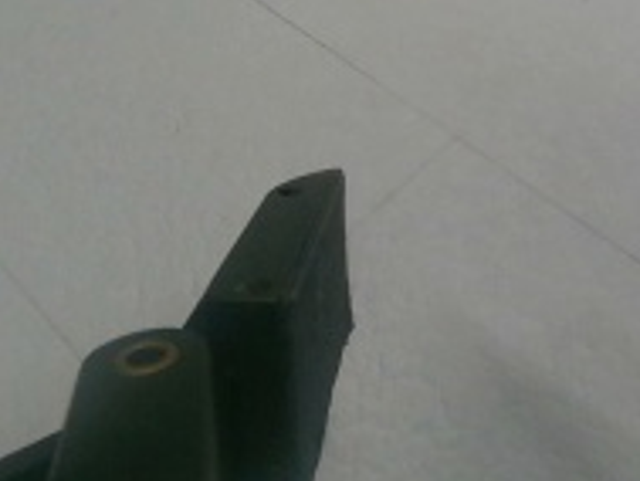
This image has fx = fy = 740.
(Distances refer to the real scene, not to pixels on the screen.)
The distance of the spot at (160, 69) from the spot at (76, 137) is about 1.1 inches.
The distance of the spot at (32, 248) from the spot at (38, 120) is about 1.5 inches.
The distance of the spot at (428, 425) from the spot at (93, 160) is about 4.1 inches.
